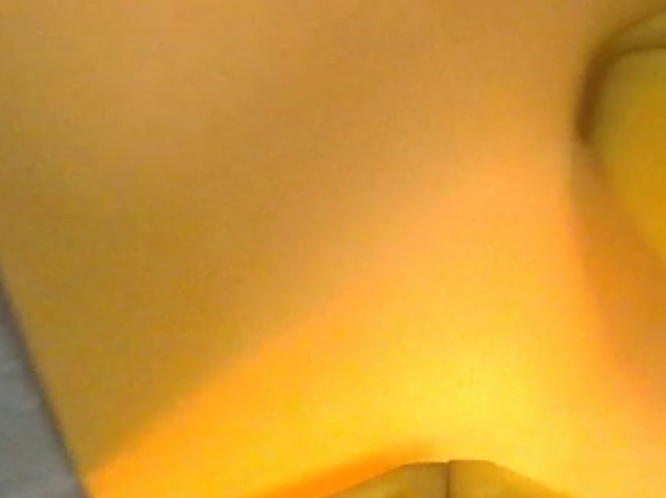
> Estimate, in the real 3D scene, the distance from the point at (45, 467) to the point at (349, 313). I need it in inches. Format: JSON
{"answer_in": 1.2}
> Which one is farther, camera-wise: the point at (349, 313) or the point at (182, 18)? Format: JSON
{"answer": "point at (349, 313)"}
> Quick one: depth of the point at (432, 403)? I need it in inches. Format: JSON
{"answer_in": 4.1}
> Depth to the point at (622, 474), please. I need it in inches. Format: JSON
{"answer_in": 5.8}
